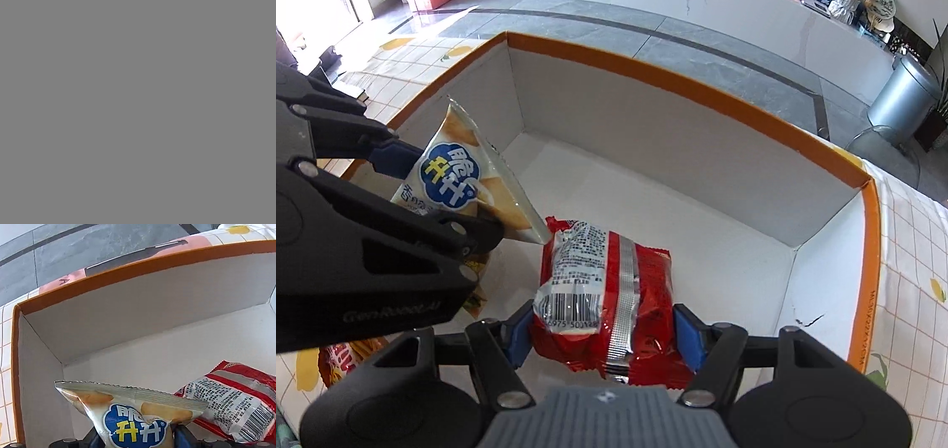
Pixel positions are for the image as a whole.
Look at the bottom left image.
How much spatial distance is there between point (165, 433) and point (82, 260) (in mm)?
1017

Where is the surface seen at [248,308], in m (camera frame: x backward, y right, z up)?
(-0.288, 0.141, 0.039)

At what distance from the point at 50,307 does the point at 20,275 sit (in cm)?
100.5

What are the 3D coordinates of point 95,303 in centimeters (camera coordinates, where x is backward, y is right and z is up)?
(-21.4, -3.7, 3.0)

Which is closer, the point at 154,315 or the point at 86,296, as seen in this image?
the point at 86,296

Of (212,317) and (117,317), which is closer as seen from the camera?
(117,317)

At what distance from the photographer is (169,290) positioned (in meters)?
0.23

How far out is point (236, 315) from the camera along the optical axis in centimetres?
28.4

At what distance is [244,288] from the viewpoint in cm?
25.5

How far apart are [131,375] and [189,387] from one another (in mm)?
74

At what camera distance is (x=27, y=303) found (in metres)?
0.19

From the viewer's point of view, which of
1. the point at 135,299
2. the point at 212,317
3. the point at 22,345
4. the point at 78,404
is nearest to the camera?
the point at 78,404

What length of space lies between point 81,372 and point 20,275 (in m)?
0.98

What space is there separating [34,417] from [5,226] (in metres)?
1.41

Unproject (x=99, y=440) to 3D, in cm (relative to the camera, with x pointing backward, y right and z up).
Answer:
(-11.1, -1.9, -5.1)

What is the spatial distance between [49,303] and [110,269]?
0.06 m

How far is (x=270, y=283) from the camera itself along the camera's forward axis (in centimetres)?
25.8

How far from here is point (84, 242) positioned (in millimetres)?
1098

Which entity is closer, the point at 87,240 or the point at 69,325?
the point at 69,325

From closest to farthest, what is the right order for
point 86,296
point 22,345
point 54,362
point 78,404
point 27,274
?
point 78,404 < point 22,345 < point 86,296 < point 54,362 < point 27,274

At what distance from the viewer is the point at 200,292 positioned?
0.24 meters

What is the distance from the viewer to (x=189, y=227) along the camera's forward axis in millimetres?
1081

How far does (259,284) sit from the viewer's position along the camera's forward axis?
0.25 metres
